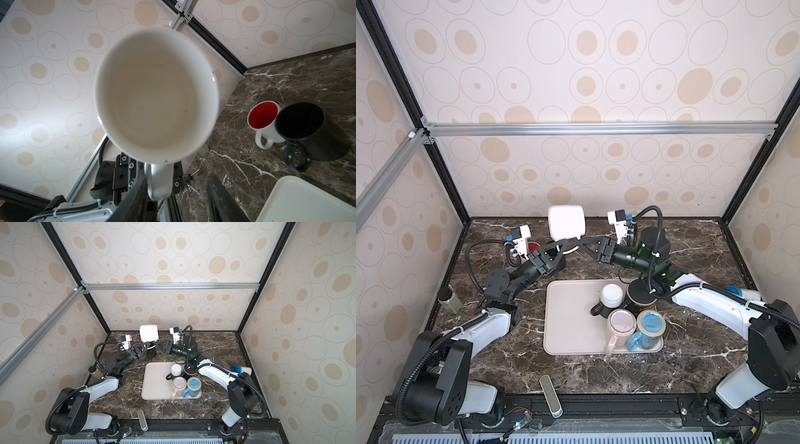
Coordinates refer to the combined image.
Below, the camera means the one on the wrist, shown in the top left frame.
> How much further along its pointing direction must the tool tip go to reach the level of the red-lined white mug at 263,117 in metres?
0.266 m.
